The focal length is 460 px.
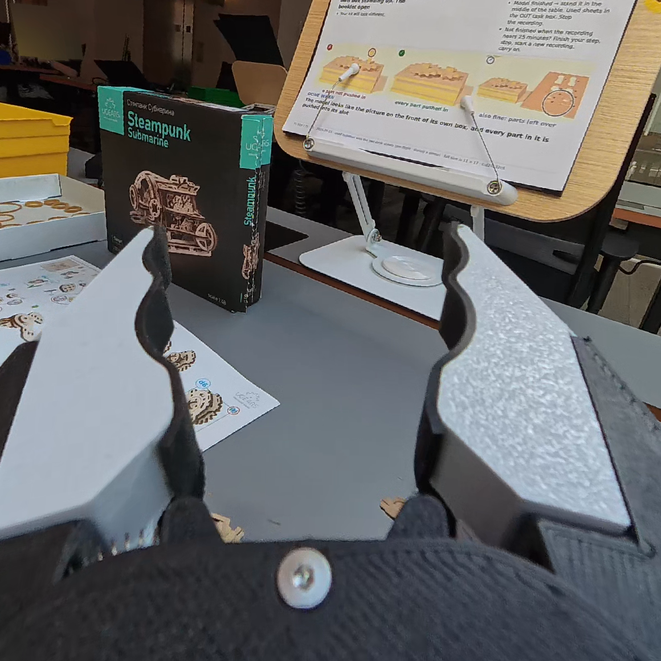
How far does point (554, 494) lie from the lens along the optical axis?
0.068m

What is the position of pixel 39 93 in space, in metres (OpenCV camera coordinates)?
(-2.305, -1.888, 3.258)

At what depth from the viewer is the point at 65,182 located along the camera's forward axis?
1.956 ft

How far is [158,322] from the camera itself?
101 millimetres

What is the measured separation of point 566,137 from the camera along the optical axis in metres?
0.349

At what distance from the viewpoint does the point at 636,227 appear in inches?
55.67

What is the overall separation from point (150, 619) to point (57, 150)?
0.752m

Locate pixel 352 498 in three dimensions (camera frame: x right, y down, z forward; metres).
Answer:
(0.011, 0.085, 0.262)

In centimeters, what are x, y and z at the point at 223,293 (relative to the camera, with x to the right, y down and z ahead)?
(-9.7, -3.8, 40.6)

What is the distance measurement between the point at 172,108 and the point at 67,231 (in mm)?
205

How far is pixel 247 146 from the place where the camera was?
1.085 ft

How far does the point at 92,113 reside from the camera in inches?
113.73

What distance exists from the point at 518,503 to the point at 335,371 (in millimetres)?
293

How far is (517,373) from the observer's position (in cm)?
8.4

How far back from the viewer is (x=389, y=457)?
0.292 metres
